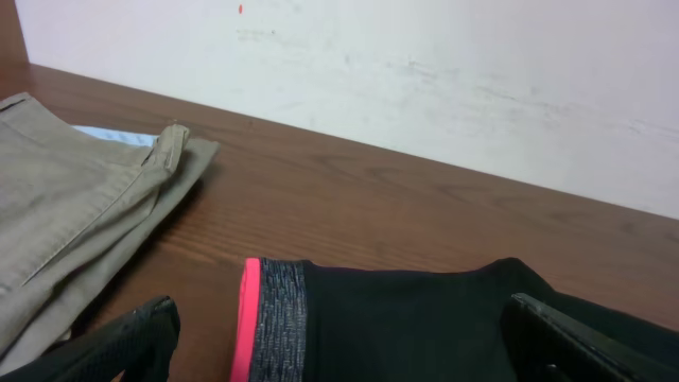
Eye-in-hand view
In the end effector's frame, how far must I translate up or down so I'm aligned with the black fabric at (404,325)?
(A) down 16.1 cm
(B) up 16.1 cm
(A) down 16.1 cm

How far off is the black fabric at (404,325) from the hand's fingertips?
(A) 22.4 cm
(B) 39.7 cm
(A) 22.4 cm

